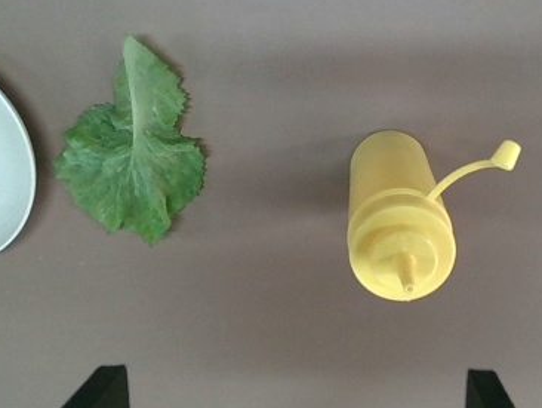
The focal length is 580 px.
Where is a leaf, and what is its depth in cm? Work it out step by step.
Position in the image: (128, 168)
Edges: (86, 111), (200, 186)
Size in pixels = √((200 - 86)² + (186 - 111)²) = 136 px
Actual size ≈ 11.2 cm
Distance from the camera = focal length × actual size / size in pixels = 580 × 11.2 / 136 = 47.8 cm
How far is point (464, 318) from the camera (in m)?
0.531
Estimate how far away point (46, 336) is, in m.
0.550
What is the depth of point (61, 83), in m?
0.470
